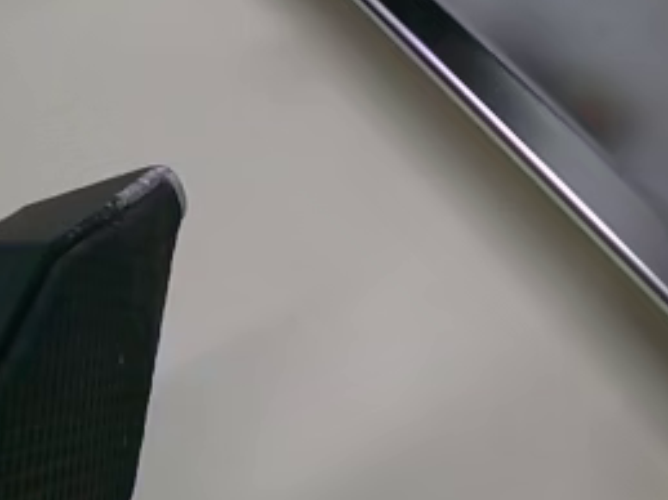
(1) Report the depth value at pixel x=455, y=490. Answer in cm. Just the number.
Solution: 15.1
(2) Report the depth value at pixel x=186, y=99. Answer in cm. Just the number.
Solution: 19.7
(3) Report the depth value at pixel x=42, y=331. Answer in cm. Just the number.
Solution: 7.2
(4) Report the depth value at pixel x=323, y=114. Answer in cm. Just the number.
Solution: 19.4
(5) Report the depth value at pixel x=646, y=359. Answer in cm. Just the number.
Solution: 16.2
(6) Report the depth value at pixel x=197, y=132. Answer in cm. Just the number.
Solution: 19.2
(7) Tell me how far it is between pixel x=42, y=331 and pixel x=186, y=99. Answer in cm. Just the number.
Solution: 13.0
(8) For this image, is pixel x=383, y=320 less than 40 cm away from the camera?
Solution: Yes.
